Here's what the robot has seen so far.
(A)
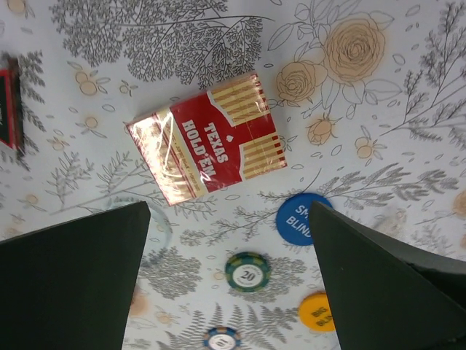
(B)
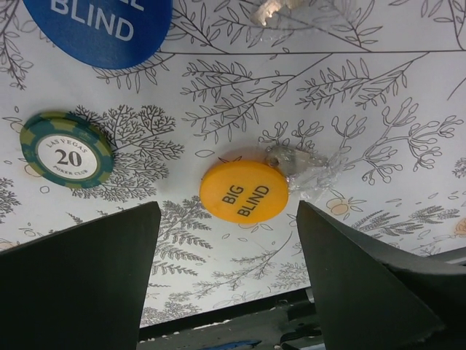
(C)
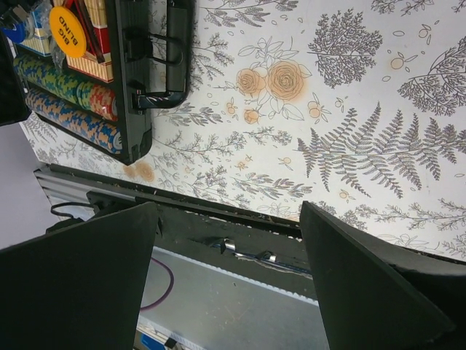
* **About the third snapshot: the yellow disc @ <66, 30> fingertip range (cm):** 27.7
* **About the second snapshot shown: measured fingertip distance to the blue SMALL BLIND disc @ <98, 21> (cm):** 9.8
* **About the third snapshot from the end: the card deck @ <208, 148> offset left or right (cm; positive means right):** -1.3
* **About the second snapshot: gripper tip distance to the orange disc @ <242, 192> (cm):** 1.3
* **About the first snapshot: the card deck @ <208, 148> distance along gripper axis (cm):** 5.3
